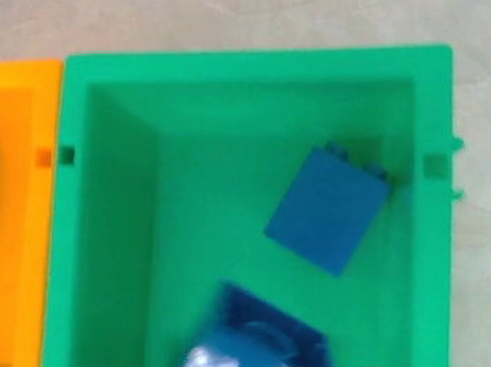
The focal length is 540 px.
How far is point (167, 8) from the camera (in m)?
0.259
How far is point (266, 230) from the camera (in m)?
0.203
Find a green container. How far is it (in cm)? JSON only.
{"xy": [184, 146], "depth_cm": 24.7}
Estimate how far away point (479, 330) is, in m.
0.209
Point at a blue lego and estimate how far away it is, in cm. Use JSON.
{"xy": [325, 213], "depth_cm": 19.7}
